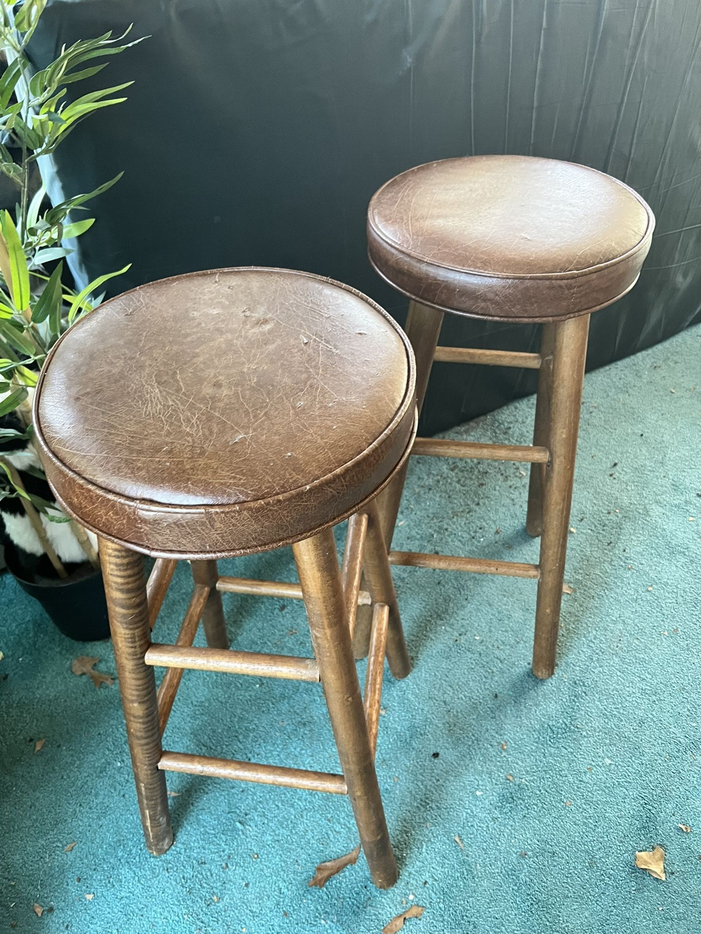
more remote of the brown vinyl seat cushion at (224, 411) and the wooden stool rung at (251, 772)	the wooden stool rung
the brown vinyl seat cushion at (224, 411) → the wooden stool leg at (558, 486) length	0.56 m
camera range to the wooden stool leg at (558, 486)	1.37 m
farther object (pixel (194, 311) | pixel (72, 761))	pixel (72, 761)
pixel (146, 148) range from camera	1.35 m
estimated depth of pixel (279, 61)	1.37 m
